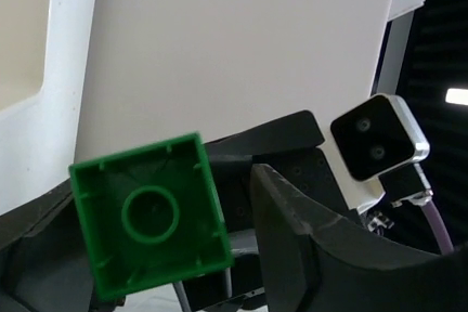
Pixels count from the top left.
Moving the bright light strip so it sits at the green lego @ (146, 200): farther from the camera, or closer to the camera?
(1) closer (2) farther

(1) closer

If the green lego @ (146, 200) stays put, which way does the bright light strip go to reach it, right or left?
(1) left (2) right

(1) left

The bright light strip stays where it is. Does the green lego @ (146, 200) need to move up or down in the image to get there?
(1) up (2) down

(1) up

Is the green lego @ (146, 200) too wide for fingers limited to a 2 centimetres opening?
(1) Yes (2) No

(1) Yes

